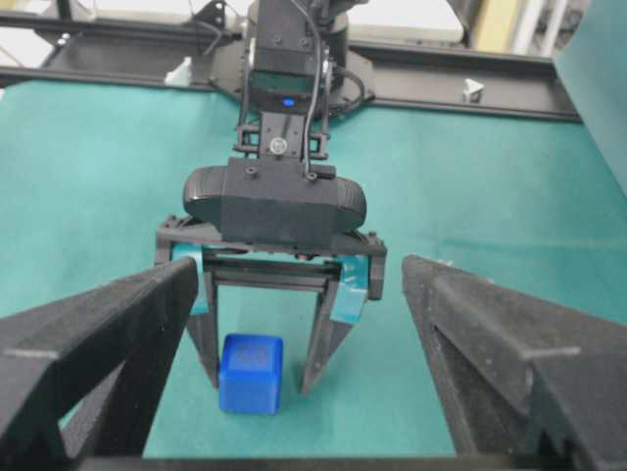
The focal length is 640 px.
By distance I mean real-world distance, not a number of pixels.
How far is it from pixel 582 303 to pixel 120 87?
52.3 centimetres

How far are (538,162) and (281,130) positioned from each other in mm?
439

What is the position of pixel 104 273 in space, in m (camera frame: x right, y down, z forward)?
(-0.161, 0.022, 0.501)

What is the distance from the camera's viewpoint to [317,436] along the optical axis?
1.392ft

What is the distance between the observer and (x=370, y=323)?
501mm

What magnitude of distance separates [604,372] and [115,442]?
0.084m

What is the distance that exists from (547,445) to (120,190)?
1.788 feet

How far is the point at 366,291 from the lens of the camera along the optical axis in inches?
13.85

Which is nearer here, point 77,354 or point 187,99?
point 77,354

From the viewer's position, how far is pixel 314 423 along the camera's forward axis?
0.431m

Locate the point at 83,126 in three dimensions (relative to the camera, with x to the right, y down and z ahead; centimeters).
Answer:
(-22.9, -12.1, 64.7)

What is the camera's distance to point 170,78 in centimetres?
70.8

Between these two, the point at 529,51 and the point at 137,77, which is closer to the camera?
the point at 137,77

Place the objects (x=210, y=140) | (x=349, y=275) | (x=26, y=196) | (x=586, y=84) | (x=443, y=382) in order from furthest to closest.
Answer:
(x=586, y=84) > (x=210, y=140) > (x=26, y=196) > (x=349, y=275) > (x=443, y=382)

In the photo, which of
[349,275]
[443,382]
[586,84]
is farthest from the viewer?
[586,84]

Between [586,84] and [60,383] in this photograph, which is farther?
[586,84]

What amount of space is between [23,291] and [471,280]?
16.80 inches

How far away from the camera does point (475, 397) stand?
4.72 inches

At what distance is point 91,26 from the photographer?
79.8 centimetres

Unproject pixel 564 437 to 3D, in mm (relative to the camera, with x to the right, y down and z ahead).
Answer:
(30, 22, 74)

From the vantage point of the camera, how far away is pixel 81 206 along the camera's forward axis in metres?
0.556

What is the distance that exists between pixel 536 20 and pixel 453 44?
2.920 feet

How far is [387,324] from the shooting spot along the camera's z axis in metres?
0.501
